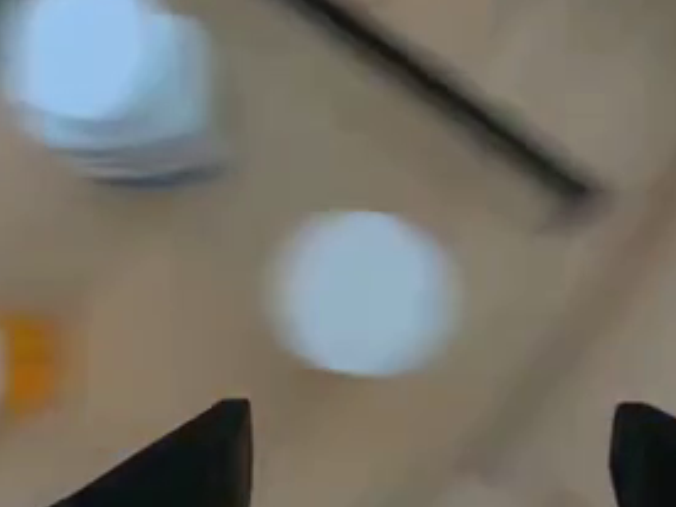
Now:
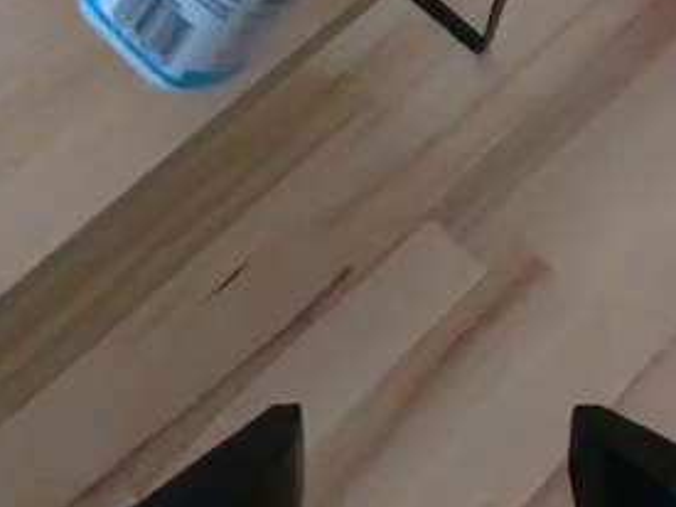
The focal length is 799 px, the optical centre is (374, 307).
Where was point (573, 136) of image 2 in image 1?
[584, 350]
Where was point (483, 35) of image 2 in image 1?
hidden
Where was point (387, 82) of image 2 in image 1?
hidden
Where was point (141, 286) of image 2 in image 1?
out of view
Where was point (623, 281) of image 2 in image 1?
hidden
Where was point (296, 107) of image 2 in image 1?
hidden
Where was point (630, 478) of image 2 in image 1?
on the gripper
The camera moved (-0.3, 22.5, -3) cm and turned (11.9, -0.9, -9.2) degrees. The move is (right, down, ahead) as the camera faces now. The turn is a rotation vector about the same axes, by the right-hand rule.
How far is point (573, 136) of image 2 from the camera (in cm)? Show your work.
In image 1: (584, 350)
Lens distortion: small
With the camera's turn undone = (584, 350) rotated by (-11.9, 0.9, 9.2) degrees = (582, 557)
Disparity in y = 557 - 136 = 421 px
Pixels from centre = 557 - 307 = 250 px
Depth = (focal length * move down - pixels from centre * move ahead) / disparity = (799 * 22.5 - 250 * (-3)) / 421 = (17977.5 - (-750)) / 421 = 18727.5 / 421 = 44.5 cm
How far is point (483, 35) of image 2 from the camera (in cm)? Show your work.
In image 1: hidden, so can't triangulate
Depth by eye ~ 44.5 cm
